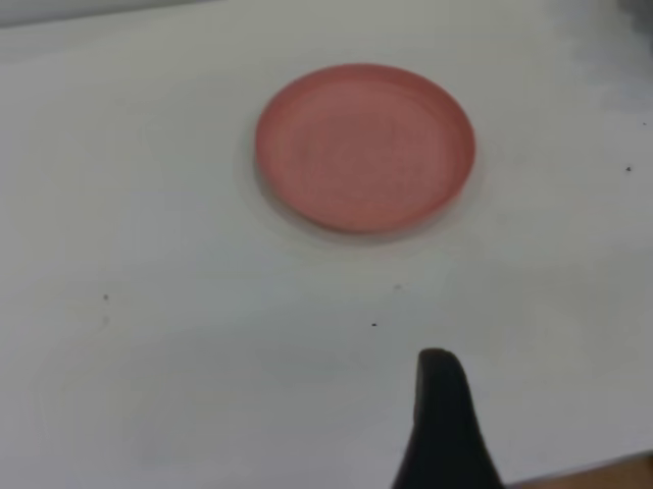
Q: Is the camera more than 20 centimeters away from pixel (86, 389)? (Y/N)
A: Y.
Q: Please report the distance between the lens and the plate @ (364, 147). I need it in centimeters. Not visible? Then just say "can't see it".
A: Roughly 57.5 centimeters.
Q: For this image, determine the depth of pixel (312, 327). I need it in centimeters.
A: Roughly 48.1 centimeters.
